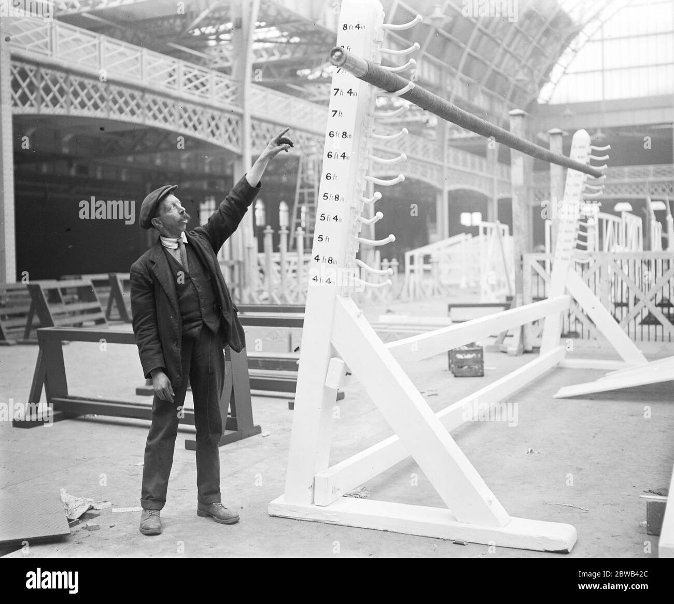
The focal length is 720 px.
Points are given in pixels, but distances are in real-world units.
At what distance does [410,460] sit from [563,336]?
278 inches

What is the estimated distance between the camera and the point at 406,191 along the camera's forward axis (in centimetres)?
2994

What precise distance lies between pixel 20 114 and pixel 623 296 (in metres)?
12.0

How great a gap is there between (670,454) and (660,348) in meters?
5.62

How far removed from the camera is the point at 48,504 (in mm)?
3674

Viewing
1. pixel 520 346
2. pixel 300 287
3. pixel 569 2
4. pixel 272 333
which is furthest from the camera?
pixel 569 2

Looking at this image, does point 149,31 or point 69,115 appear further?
point 149,31

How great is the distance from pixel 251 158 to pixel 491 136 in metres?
14.0

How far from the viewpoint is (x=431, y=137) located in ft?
96.8

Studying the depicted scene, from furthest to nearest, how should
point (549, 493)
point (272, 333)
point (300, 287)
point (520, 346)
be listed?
point (300, 287) → point (272, 333) → point (520, 346) → point (549, 493)

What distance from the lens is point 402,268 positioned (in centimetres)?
3186

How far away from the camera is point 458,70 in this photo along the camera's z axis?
1043 inches

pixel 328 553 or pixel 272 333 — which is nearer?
pixel 328 553

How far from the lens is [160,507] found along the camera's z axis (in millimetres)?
3527

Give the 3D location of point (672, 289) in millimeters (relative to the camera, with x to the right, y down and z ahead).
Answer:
(6203, -230, 13312)

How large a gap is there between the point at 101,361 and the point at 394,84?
757 cm

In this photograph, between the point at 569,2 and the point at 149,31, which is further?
the point at 569,2

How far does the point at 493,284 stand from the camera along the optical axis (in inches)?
864

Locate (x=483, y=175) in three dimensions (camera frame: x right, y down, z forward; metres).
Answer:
(6.37, -5.48, 31.23)

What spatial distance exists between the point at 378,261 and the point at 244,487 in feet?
53.9

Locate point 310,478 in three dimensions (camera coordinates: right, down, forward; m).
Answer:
(-0.13, 0.89, 3.64)

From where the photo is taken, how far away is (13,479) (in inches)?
175

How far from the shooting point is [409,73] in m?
19.9
